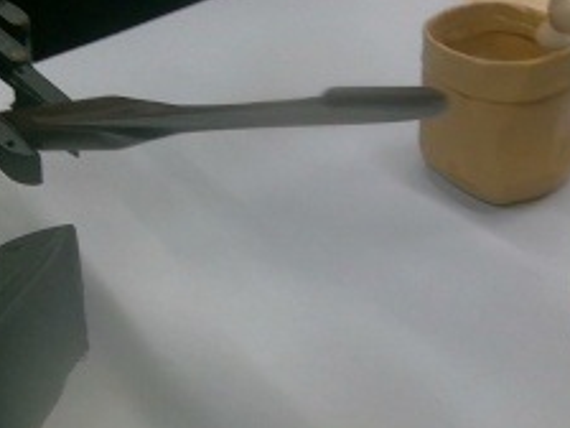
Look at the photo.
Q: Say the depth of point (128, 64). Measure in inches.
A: 19.2
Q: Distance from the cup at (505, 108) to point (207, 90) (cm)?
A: 24.3
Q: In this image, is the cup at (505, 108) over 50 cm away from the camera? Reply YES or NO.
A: NO
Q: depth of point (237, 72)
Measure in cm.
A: 44.3
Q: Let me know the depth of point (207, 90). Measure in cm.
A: 42.7
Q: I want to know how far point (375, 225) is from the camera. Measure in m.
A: 0.287
